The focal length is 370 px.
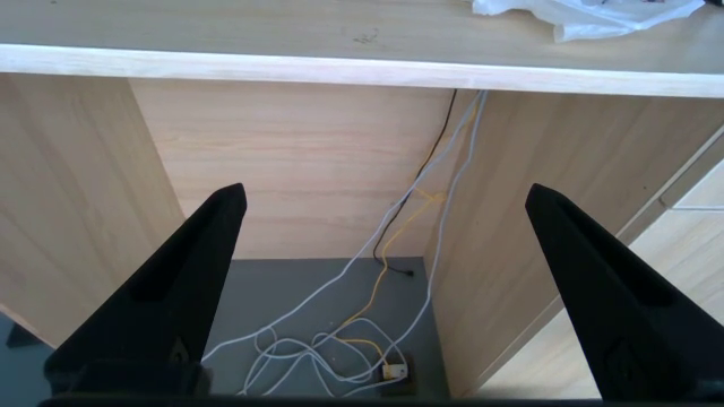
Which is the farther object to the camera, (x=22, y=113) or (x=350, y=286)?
(x=350, y=286)

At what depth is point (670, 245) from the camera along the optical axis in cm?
41.3

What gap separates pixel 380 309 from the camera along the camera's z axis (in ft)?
3.671

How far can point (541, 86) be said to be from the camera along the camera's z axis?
0.795 ft

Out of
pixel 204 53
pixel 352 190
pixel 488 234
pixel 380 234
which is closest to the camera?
pixel 204 53

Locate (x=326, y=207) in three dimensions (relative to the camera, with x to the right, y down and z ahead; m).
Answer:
(-0.105, -0.016, 1.042)

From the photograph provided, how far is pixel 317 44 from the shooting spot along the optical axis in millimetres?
232

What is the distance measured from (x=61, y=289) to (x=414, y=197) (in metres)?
0.765

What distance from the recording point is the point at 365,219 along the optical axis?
1.091m

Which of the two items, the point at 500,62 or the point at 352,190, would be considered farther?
the point at 352,190

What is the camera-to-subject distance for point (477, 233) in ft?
2.712

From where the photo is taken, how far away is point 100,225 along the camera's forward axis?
0.635 meters

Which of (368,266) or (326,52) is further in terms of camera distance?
(368,266)

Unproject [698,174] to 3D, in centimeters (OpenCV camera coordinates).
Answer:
(31.3, -3.7, 35.7)

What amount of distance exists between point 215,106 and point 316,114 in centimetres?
21.0

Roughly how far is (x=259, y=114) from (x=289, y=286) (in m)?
0.548

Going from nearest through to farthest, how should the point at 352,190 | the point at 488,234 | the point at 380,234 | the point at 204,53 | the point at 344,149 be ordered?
the point at 204,53 < the point at 488,234 < the point at 344,149 < the point at 352,190 < the point at 380,234

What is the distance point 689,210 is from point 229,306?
1.050 meters

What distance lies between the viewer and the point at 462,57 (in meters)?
0.236

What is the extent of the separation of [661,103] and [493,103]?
371mm

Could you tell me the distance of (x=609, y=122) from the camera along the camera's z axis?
18.26 inches

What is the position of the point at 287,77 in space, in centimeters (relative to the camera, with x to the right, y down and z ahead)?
(-4.6, -8.1, 22.4)

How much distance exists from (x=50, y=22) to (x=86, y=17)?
19 mm
